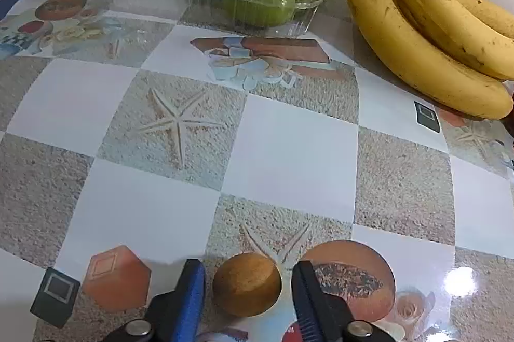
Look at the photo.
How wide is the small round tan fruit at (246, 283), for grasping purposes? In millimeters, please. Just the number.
26
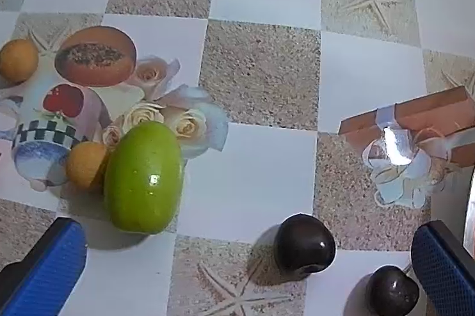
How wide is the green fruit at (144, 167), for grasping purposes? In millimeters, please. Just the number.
35
